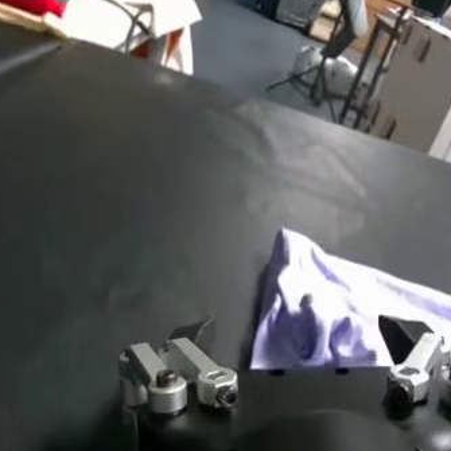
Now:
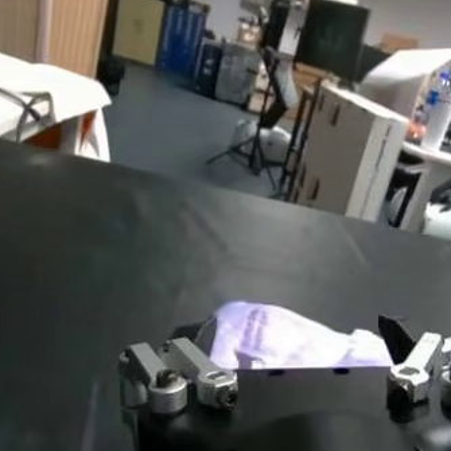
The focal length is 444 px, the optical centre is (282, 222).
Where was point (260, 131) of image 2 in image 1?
[325, 60]
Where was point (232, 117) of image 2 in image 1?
[294, 42]
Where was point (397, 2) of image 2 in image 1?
out of view
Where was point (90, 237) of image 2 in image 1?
[235, 170]
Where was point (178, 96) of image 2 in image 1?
[239, 14]
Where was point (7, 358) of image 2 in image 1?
[200, 297]
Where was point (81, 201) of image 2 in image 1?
[215, 128]
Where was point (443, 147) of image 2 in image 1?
out of view
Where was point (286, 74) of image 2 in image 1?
out of view
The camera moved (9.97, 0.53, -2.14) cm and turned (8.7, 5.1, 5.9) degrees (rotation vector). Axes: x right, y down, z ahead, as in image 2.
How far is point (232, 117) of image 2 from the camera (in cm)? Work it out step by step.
Same point in image 1: (294, 42)
Lens distortion: small
Without the rotation = (294, 42) rotated by (-8.7, -5.1, -5.9) degrees = (240, 118)
Parallax in x = 240 - 232 = 8 px, too small to triangulate
Depth ≈ 526.1 cm
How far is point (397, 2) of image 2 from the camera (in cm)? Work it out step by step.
Same point in image 1: out of view, so can't triangulate
Depth ≈ 596.7 cm
